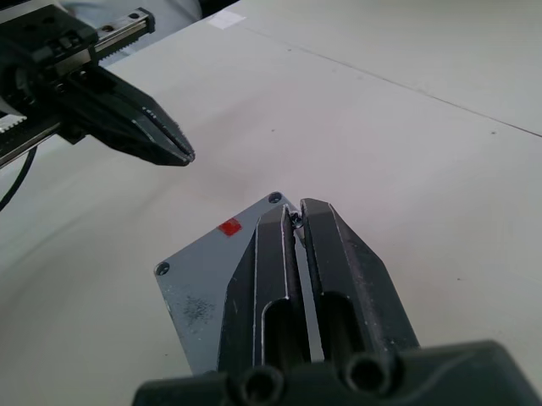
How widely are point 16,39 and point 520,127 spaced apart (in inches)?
12.61

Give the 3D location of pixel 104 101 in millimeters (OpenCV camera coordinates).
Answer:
(-79, -47, 155)

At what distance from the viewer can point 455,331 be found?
6.23 inches

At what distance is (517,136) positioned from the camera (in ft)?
0.80

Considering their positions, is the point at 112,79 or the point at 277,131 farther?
the point at 277,131

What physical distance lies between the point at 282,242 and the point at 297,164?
0.19 metres

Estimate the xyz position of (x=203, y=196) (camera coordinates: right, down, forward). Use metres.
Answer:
(-0.052, -0.003, 0.251)

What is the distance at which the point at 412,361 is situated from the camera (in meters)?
0.05

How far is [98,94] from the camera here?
159 millimetres

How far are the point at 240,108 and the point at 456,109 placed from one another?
0.644ft

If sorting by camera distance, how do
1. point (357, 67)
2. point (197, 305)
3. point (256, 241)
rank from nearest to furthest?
point (256, 241) < point (197, 305) < point (357, 67)

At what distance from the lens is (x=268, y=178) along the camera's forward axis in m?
0.25

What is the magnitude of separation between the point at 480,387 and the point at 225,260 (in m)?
0.11

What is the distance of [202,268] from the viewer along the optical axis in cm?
14.1

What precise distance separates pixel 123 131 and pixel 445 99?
26.8cm

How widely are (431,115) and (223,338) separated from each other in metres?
0.28

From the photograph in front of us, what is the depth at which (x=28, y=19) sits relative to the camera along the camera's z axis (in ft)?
0.48

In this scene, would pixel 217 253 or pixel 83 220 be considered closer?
pixel 217 253

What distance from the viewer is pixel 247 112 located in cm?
32.6

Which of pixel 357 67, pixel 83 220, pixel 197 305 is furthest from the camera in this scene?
pixel 357 67

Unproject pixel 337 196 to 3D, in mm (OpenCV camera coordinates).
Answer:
(45, -2, 230)

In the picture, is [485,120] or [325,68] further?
[325,68]

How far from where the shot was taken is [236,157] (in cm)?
27.8
